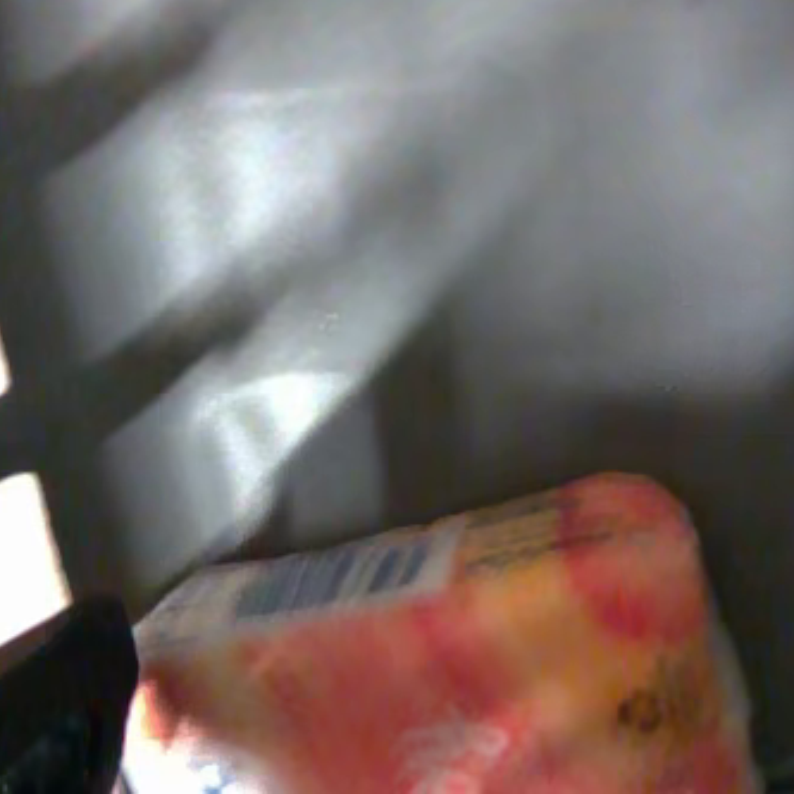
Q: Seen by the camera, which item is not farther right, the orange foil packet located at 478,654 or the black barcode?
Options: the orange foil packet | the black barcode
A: the black barcode
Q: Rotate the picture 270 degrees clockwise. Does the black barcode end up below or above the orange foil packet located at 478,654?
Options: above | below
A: below
